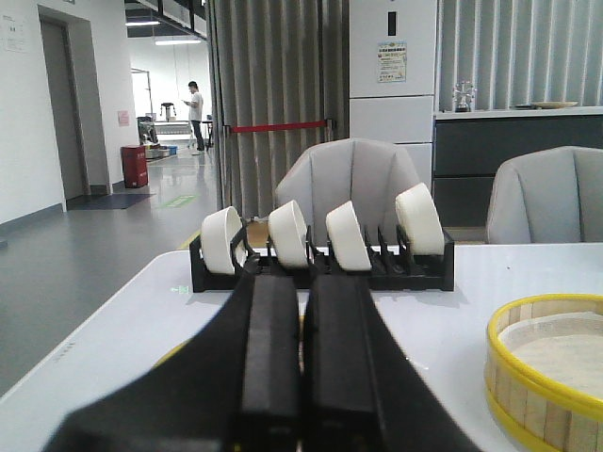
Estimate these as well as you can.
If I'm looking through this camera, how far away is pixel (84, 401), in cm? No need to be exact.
47 cm
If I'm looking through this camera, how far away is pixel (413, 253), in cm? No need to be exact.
73 cm
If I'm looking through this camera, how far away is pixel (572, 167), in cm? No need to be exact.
110 cm
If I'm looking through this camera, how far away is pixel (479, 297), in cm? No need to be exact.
68 cm
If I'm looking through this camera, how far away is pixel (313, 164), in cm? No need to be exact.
161 cm
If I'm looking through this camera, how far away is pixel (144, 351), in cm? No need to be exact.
56 cm
